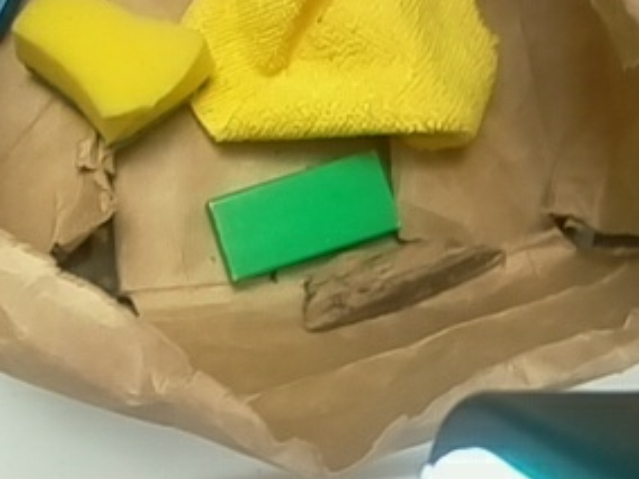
Operator: If I drew a straight line from the spot at [169, 136] to the spot at [543, 210], how long would it be? Report lengths in cm. No need to be exact. Answer in JSON.
Robot: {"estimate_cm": 13}
Operator: Is the separation between the spot at [169, 136] and the camera under 10 centimetres? Answer in JSON.
Robot: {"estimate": false}
Operator: Answer this for the image: the spot at [250, 414] closer to the camera than the spot at [322, 178]? Answer in JSON.
Robot: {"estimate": true}
Operator: How far off is the spot at [68, 192] from whoever took this picture? Report lengths in cm. No need to be exact. Answer in JSON.
Robot: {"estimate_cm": 25}
Operator: Any idea how far the spot at [68, 192] is from the spot at [356, 124]? Report lengths in cm. No need to be exact. Answer in JSON.
Robot: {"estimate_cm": 10}
Operator: How far does the camera sit from the spot at [356, 124]? Report lengths in cm. No need to be exact. Answer in JSON.
Robot: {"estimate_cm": 24}
Operator: Estimate the real-world distance between the spot at [322, 178] and the spot at [250, 414]. Report lengths in cm. No need to be exact. Answer in JSON.
Robot: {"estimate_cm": 14}
